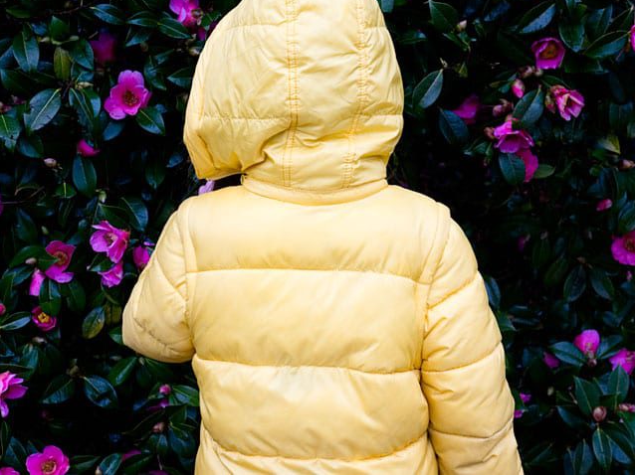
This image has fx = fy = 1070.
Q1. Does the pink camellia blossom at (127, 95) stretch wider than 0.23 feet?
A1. No

